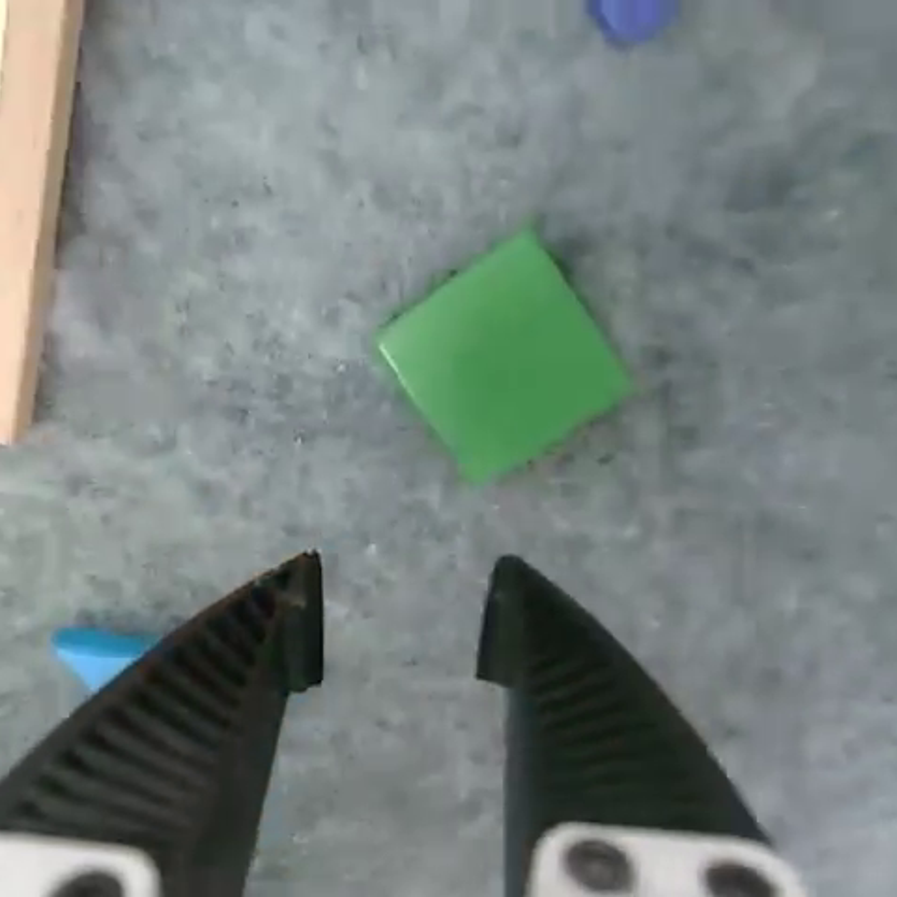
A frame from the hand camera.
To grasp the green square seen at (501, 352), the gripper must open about 3.5 centimeters.
